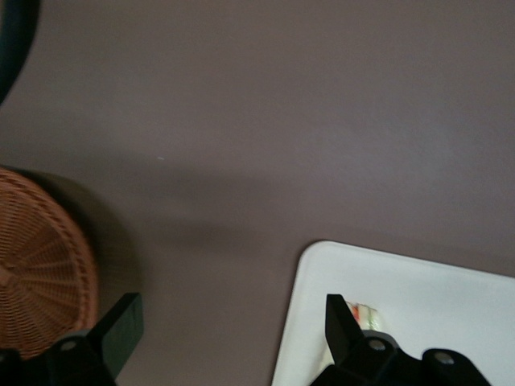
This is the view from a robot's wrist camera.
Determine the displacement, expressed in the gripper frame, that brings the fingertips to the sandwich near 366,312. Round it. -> right: 0.15m, down: 0.13m and forward: 0.21m
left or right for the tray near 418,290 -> right
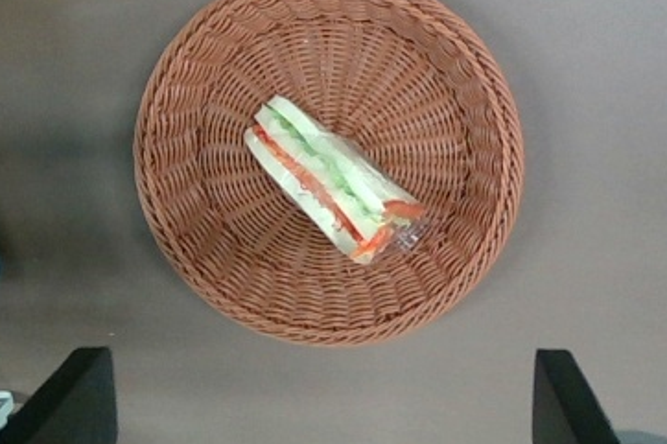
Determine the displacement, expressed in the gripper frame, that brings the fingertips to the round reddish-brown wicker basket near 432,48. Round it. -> right: 0.05m, up: 0.05m and forward: 0.39m
